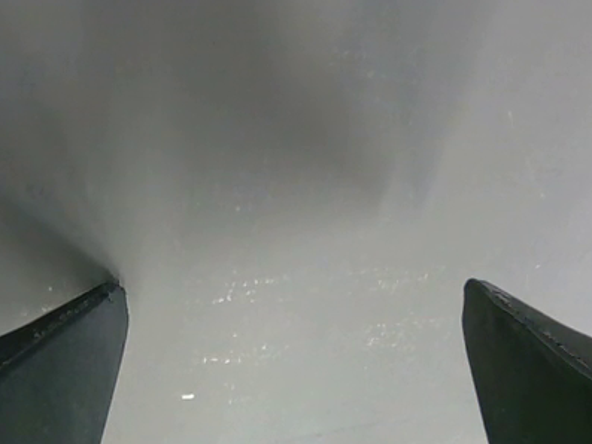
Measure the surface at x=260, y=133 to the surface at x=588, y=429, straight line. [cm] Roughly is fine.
9 cm
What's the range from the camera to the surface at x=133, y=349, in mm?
166 mm
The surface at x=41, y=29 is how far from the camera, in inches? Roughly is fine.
4 in
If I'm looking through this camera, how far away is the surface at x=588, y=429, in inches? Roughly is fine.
3 in
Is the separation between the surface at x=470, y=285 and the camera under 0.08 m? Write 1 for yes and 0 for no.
0
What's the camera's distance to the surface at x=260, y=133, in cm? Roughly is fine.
13 cm
